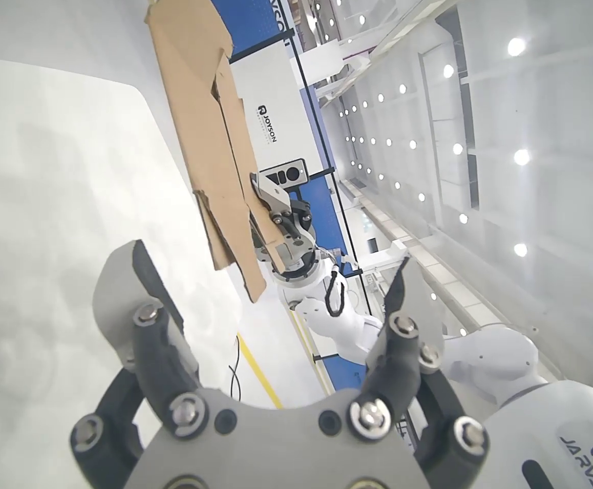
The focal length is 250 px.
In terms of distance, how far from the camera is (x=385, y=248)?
6.812m

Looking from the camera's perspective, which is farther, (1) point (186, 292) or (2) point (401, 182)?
(2) point (401, 182)

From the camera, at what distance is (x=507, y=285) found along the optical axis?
15.049 ft

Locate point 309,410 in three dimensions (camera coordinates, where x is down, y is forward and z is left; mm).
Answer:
(42, 60, -3)

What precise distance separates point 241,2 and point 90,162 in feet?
9.811

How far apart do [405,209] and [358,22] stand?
471.2cm

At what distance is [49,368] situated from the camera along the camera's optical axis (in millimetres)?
198

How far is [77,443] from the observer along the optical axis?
0.175ft

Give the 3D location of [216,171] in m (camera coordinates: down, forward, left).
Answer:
(-0.039, 0.129, 0.043)

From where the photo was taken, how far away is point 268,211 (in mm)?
226

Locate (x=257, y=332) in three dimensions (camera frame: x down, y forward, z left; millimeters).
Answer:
(821, 2260, 367)

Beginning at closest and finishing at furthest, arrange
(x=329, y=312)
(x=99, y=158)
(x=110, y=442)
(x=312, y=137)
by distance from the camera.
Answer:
1. (x=110, y=442)
2. (x=329, y=312)
3. (x=99, y=158)
4. (x=312, y=137)

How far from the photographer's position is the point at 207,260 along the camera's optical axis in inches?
22.46

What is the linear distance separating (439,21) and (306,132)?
3.885 meters

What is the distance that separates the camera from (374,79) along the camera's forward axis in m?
6.497

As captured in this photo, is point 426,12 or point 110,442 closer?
point 110,442

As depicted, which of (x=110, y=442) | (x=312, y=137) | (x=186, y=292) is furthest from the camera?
(x=312, y=137)

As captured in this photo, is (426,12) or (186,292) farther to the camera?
(426,12)

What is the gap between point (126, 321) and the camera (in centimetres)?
7.7

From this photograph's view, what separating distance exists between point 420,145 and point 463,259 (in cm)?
275.2

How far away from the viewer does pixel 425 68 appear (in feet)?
16.030

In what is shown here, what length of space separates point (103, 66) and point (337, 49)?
5.179m

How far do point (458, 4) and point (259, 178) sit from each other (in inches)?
228.13
